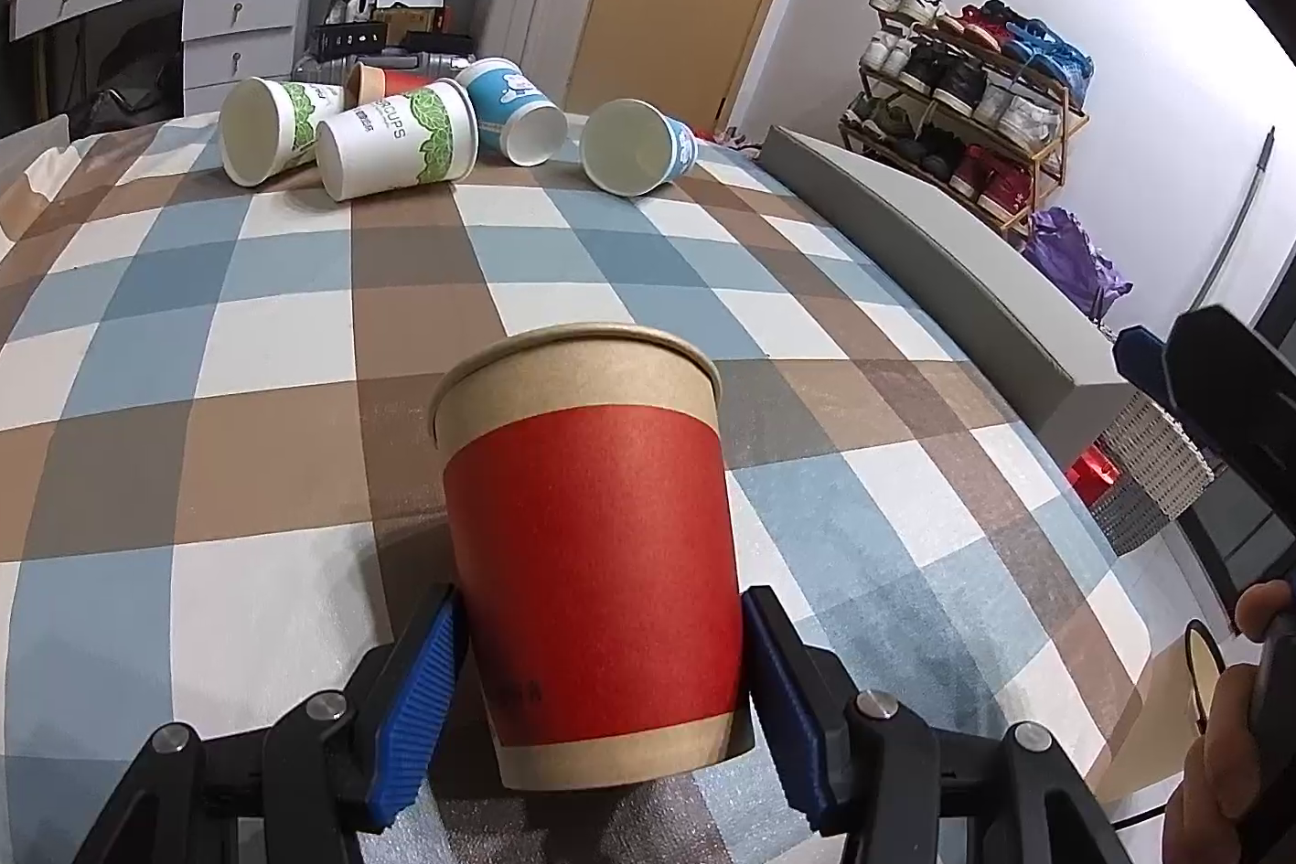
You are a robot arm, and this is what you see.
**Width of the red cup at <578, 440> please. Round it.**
5cm.

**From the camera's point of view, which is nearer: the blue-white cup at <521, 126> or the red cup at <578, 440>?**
The red cup.

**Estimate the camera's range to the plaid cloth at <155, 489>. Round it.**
13cm.

